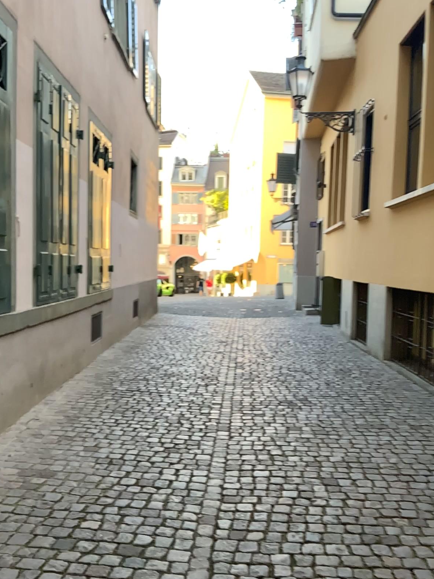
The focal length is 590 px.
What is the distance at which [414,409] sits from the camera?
495 centimetres

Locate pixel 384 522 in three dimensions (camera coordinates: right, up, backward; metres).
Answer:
(0.84, -1.17, -2.96)

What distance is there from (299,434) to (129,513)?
171 centimetres

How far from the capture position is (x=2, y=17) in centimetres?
425

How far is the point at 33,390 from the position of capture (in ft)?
16.0

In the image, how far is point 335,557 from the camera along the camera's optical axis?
2603mm

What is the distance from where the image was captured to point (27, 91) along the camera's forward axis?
481cm

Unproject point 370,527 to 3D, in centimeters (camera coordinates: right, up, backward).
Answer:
(76, -118, -290)

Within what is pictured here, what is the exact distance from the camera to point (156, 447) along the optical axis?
4.07m

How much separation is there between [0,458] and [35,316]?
1.47 metres

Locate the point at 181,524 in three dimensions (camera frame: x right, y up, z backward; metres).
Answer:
(-0.18, -1.18, -2.94)

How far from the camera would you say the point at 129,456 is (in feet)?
12.8

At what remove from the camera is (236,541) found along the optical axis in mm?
2770

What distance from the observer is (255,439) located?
14.0 feet
